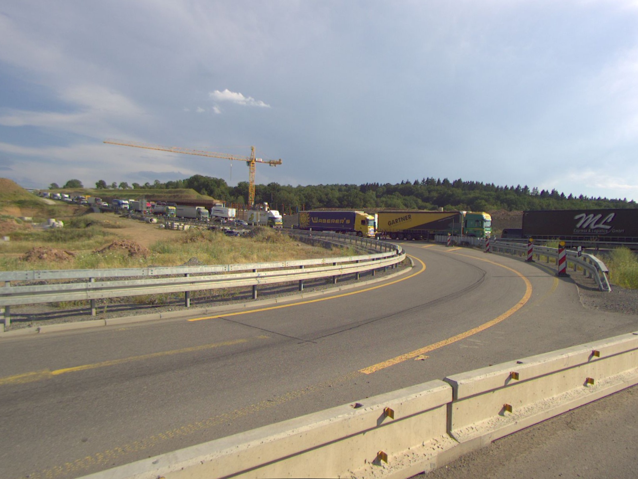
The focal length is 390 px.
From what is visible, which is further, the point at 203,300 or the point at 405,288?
the point at 405,288

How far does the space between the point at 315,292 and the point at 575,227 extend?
41.4 meters

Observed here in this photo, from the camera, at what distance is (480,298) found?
1035 centimetres

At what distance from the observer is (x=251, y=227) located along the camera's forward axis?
61956 millimetres

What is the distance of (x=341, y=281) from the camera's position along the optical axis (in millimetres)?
13081

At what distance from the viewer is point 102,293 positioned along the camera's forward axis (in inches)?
295

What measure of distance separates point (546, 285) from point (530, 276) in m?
2.83

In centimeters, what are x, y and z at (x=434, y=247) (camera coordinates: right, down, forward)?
(1111, 77, 3809)

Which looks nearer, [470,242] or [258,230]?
[470,242]

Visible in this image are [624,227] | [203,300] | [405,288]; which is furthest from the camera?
[624,227]

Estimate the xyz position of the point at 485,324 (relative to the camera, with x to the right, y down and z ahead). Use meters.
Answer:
(2.98, 1.47, 7.11)

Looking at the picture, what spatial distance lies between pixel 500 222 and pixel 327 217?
102 feet

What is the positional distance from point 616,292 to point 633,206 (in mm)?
35222

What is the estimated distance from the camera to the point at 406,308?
8.78 meters

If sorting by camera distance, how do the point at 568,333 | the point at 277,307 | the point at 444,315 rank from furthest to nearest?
the point at 277,307 → the point at 444,315 → the point at 568,333

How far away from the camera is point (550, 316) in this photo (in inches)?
316

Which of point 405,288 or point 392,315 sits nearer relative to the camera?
point 392,315

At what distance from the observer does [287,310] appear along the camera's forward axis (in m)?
8.35

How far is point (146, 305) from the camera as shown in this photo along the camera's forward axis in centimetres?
865

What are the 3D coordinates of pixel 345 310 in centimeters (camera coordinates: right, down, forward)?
(56, 146, 842)

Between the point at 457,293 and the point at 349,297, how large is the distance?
3295 millimetres

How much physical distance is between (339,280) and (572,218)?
39.4 m

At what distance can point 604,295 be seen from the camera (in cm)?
1111
